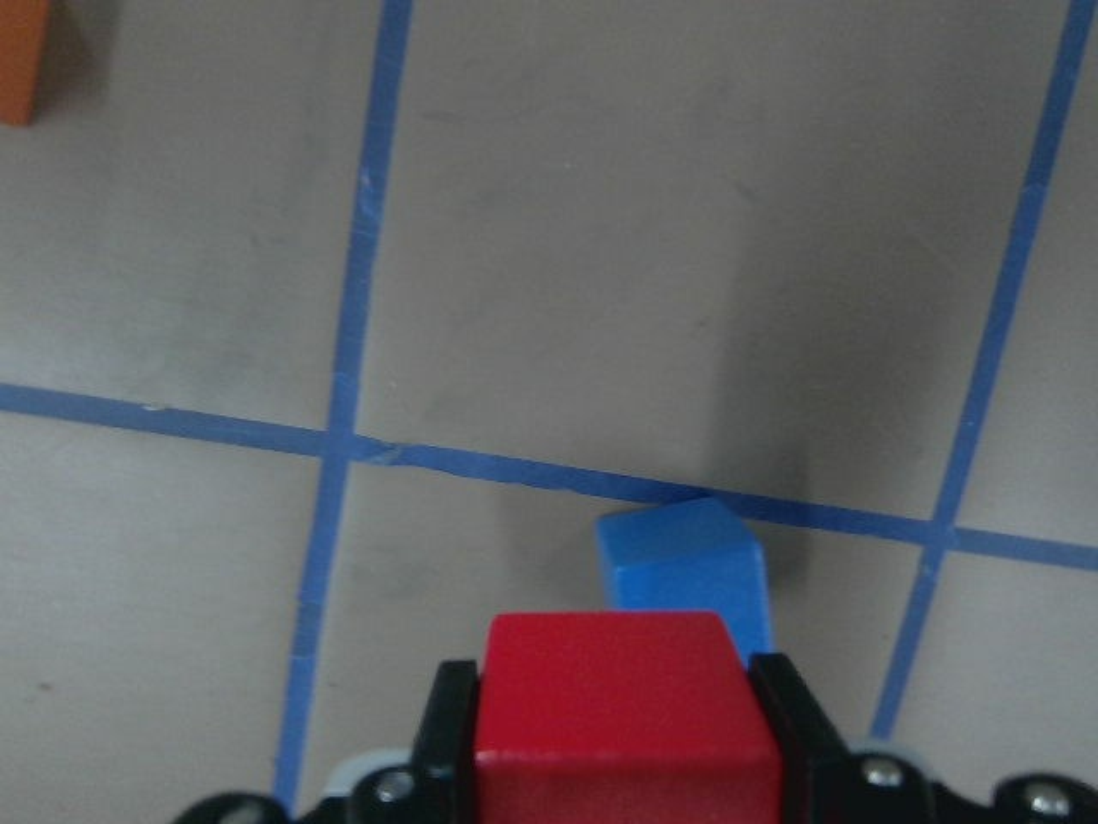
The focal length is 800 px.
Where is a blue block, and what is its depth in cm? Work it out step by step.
Pixel: (676, 557)
Opposite edges: (608, 596), (764, 575)
Span in the image = sqrt((764 - 608)^2 + (596 - 575)^2) = 157 px
True span: about 5.1 cm
Distance from the camera = focal length * true span / span in the image = 800 * 5.1 / 157 = 26.0 cm
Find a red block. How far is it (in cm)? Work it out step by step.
Pixel: (620, 716)
Opposite edges: (479, 717), (764, 717)
Span in the image = 764 - 479 = 285 px
True span: about 4.7 cm
Distance from the camera = focal length * true span / span in the image = 800 * 4.7 / 285 = 13.2 cm
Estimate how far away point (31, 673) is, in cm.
29.4
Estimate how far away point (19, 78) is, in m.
0.25
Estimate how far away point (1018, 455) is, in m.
0.31
